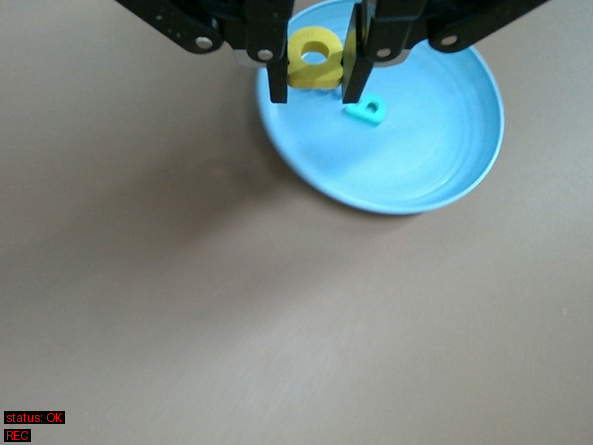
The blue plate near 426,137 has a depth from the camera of 29.5 cm.
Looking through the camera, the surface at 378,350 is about 24.3 cm away.
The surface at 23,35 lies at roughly 28.3 cm from the camera.
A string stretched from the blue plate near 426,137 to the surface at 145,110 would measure 22.6 cm.
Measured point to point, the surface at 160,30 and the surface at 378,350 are 22.3 cm apart.
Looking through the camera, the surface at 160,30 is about 10.3 cm away.
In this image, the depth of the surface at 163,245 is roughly 24.7 cm.
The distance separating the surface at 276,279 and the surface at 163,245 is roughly 8.1 cm.
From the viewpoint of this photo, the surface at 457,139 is 29.5 cm away.
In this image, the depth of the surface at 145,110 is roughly 27.6 cm.
